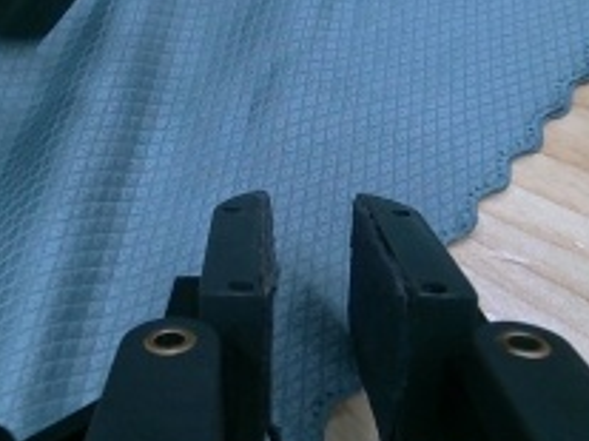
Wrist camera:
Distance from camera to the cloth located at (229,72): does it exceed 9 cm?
yep

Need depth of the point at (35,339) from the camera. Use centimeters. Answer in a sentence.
The distance from the camera to the point at (35,339) is 11.4 cm.

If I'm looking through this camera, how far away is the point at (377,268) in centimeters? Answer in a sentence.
The point at (377,268) has a depth from the camera of 8.3 cm.

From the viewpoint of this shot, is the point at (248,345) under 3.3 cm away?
nope

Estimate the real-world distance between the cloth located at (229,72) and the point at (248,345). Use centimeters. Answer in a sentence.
Taking depth into account, the cloth located at (229,72) and the point at (248,345) are 9.3 cm apart.

